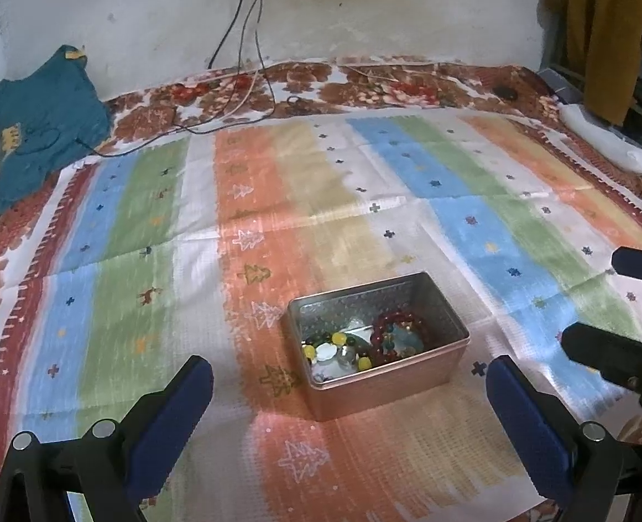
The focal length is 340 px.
Between the tin seen at 379,338 and the spot at pixel 428,449, what's the distance? Use a full sentence.
Between the tin seen at 379,338 and the spot at pixel 428,449, the distance is 120 millimetres.

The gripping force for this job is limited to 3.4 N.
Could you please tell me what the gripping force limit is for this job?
3.4 N

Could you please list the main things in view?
Striped sheet, metal container, beads, teal fabric, cables, gripper jaws

Which is farther from the spot the photo was taken from, the spot at pixel 405,71 or the tin seen at 379,338? Use a full sentence.
For the spot at pixel 405,71 versus the tin seen at 379,338, the deeper object is the spot at pixel 405,71.

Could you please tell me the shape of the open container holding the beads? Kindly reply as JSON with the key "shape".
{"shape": "rectangular"}

How far from the camera would you say the spot at pixel 178,104 is? Use a full sentence.
The camera sees the spot at pixel 178,104 at a depth of 851 millimetres.

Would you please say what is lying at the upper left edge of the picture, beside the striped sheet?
It is a bunched-up piece of teal fabric with some yellow on it.

